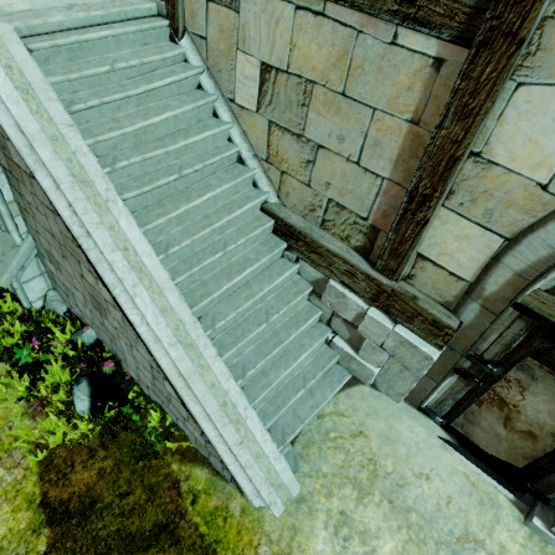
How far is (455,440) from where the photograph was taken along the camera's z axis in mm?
5530

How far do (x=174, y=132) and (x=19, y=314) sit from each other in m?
3.68

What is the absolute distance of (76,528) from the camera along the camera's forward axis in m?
4.24

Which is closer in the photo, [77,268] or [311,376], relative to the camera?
[77,268]

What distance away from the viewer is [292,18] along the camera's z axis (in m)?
4.31

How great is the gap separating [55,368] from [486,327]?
17.9ft

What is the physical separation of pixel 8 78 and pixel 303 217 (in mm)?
3639

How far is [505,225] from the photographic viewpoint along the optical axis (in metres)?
3.90

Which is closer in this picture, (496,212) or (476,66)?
(476,66)

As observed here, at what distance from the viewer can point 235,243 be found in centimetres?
521

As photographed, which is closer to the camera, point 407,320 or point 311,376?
point 407,320

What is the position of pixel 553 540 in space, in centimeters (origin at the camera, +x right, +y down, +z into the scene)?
(329, 316, 478)

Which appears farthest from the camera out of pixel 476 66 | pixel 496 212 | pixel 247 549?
pixel 247 549

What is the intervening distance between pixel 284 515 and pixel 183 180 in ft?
14.2

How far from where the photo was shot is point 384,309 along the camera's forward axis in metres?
5.10

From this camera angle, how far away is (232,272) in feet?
16.9

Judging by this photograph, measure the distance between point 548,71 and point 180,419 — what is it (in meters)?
4.96

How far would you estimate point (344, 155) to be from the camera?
468 cm

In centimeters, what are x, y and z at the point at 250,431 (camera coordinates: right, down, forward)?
(-34, 187, 469)

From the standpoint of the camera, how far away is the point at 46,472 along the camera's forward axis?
4590mm

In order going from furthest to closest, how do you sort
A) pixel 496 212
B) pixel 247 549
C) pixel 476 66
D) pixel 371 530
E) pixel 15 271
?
pixel 15 271 > pixel 371 530 > pixel 247 549 > pixel 496 212 > pixel 476 66

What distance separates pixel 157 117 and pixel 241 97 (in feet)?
3.73

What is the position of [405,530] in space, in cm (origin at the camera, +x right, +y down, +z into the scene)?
(154, 308, 474)
